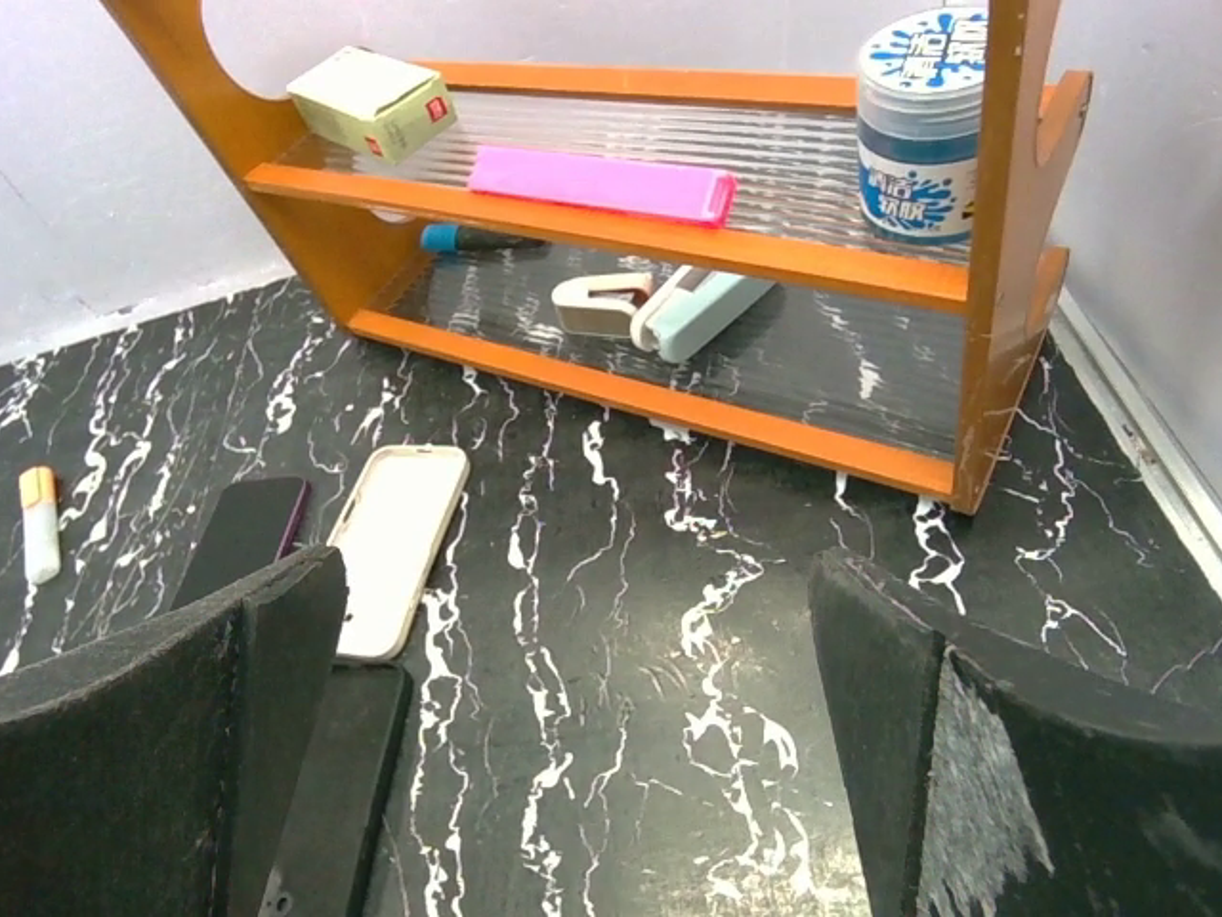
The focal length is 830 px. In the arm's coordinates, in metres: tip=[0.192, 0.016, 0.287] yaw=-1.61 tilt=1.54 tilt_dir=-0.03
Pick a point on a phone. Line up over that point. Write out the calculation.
Phone: at (392, 524)
Spot straight below the gripper: (769, 884)
Offset right in the picture: about -0.216 m
Offset up in the picture: about 0.228 m
Picture right, in the arm's axes = (cos(yaw), sin(yaw)) = (cos(-1.61), sin(-1.61)) = (-0.039, -0.999)
Picture up, in the arm's axes = (-sin(yaw), cos(yaw)) = (0.999, -0.039)
Move = offset right * picture right + offset up * picture up = -0.216 * (-0.039, -0.999) + 0.228 * (0.999, -0.039) = (0.236, 0.207) m
Target = tip + move = (0.192, 0.016) + (0.236, 0.207) = (0.428, 0.223) m
Length of the move = sqrt(0.236^2 + 0.207^2) = 0.314 m
Lined up before moving (within 0.02 m)? 0.314 >= 0.02, so no
